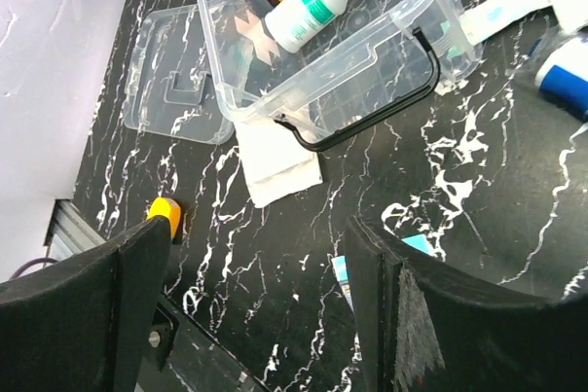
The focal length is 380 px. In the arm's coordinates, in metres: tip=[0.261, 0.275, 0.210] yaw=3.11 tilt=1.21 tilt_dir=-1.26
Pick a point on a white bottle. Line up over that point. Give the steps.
White bottle: pixel (310, 8)
Going straight down, the gripper lands at: (425, 238)
Gap right in the image ≈ -0.068 m
Gap up in the image ≈ 0.204 m
Image right, in the arm's axes = (cos(yaw), sin(yaw)) = (cos(3.11), sin(3.11)) = (-1.000, 0.032)
Image up, in the arm's axes = (-sin(yaw), cos(yaw)) = (-0.032, -1.000)
Move = gap right * image right + gap up * image up = -0.068 * (-1.000, 0.032) + 0.204 * (-0.032, -1.000) = (0.061, -0.206) m
Target = tip + move = (0.261, 0.275) + (0.061, -0.206) = (0.322, 0.069) m
Distance to move = sqrt(0.061^2 + (-0.206)^2) = 0.215 m
Lined up before the move (within 0.02 m)? 0.215 >= 0.02, so no
